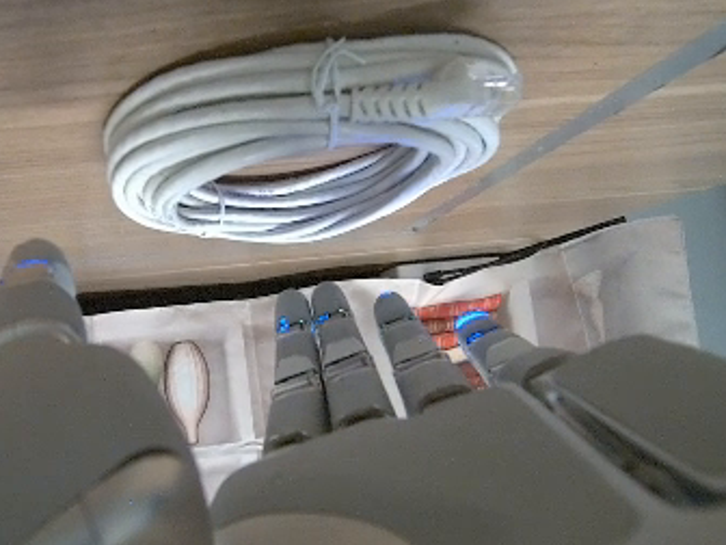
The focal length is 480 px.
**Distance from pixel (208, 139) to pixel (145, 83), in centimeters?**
2.9 cm

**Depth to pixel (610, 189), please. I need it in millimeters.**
408 mm

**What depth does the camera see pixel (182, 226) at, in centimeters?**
20.7 cm

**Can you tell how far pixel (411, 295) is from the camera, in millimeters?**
664 mm

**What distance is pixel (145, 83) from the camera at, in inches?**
5.6 in

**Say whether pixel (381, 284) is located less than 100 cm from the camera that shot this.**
Yes

